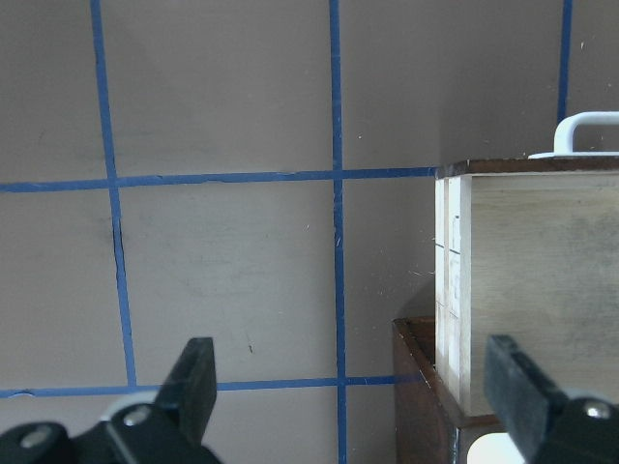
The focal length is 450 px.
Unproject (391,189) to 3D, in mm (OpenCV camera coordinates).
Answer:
(79, -44, 486)

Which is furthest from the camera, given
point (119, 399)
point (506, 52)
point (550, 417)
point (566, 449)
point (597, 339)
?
point (119, 399)

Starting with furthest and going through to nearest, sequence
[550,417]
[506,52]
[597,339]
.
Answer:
[506,52] > [597,339] > [550,417]

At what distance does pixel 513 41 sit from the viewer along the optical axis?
18.35 inches

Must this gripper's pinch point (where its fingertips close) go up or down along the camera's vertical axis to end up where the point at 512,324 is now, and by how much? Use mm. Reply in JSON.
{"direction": "down", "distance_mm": 40}

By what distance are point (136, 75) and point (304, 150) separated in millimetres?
186

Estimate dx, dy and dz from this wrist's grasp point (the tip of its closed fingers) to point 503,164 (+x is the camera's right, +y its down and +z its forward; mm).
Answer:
(112, -83, 142)

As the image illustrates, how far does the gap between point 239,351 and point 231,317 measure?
0.133 feet

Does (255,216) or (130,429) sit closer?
(130,429)

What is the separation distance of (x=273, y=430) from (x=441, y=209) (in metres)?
0.331

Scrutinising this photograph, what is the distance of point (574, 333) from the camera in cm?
38.2

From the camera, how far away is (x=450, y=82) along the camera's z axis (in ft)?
1.544

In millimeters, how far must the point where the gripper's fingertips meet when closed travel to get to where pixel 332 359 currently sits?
369

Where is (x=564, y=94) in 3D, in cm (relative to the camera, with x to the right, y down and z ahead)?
(26.1, -14.4, 47.6)

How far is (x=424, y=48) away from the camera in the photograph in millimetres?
465

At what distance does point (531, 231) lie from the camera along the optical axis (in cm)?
37.4

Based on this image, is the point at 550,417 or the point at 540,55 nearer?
the point at 550,417

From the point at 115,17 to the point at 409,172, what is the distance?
33.8cm

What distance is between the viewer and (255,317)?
0.503 meters

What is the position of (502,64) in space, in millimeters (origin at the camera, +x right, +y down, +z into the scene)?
(192, -173, 469)

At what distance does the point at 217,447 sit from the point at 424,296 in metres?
0.296

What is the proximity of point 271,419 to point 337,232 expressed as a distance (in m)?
0.230

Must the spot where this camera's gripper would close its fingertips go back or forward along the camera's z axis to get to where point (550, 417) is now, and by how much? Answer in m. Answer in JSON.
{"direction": "back", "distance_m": 0.056}

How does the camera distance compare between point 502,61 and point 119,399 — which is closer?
point 502,61

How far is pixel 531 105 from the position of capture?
47.6 cm

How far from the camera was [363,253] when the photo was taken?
0.495 meters

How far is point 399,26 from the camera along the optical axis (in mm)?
461
